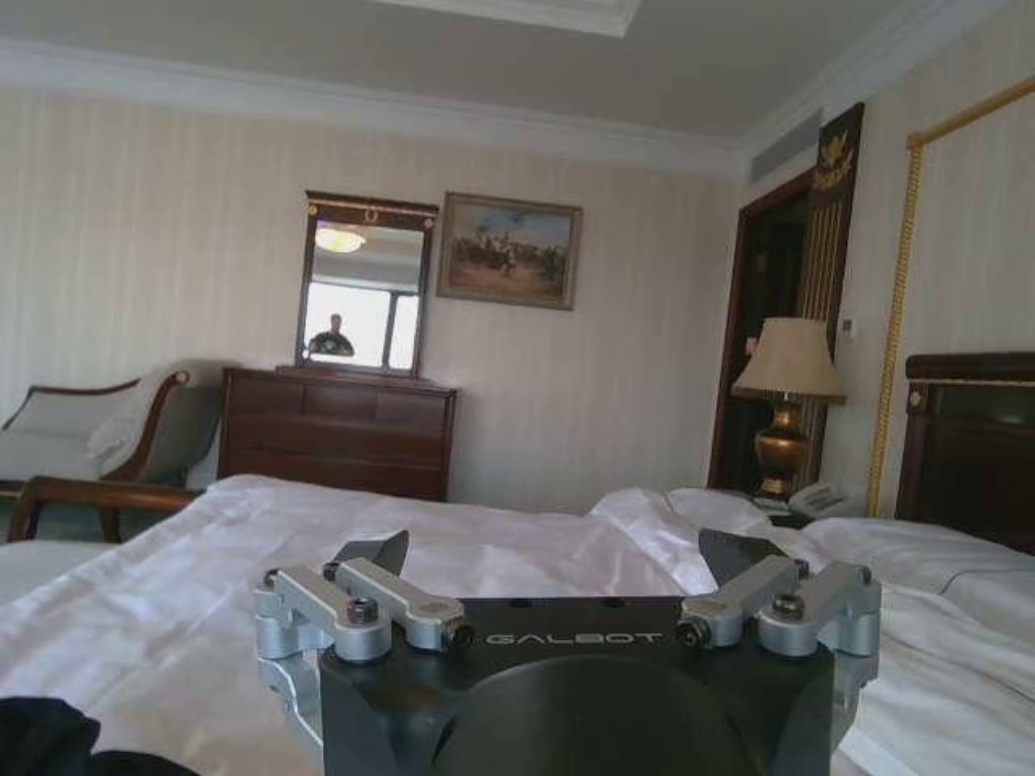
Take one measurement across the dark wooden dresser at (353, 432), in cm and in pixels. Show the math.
Actual size ≈ 112.2 cm
Opposite edges: (224, 420), (451, 442)
Size in the image = √((451 − 224)² + (442 − 420)²) = 228 px
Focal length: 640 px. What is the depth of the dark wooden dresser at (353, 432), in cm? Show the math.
Distance from the camera = focal length × actual size ÷ size in the image = 640 × 112.2 ÷ 228 = 314.9 cm
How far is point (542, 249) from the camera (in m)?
3.694
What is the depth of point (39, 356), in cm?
347.1
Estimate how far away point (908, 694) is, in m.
0.711
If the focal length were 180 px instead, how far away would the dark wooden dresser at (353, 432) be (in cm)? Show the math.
Distance from the camera = focal length × actual size ÷ size in the image = 180 × 112.2 ÷ 228 = 88.6 cm
